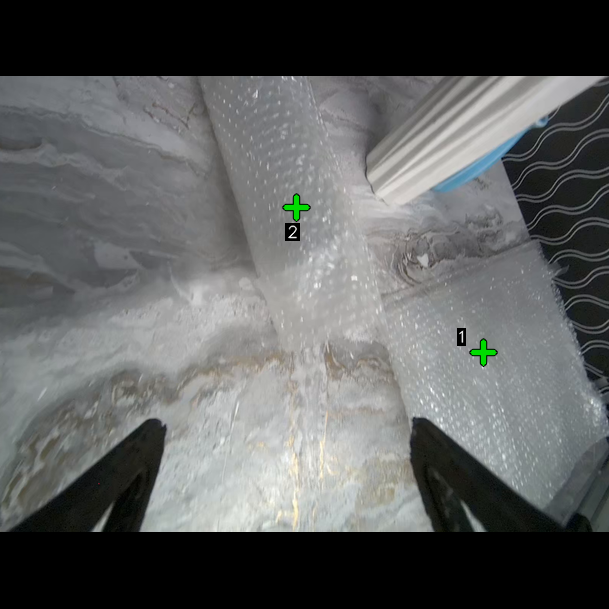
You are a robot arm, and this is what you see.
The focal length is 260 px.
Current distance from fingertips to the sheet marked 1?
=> Something like 382mm.
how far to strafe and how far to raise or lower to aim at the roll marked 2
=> The move is 5mm right and 56mm up.
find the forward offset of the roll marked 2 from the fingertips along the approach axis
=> 134mm or so.
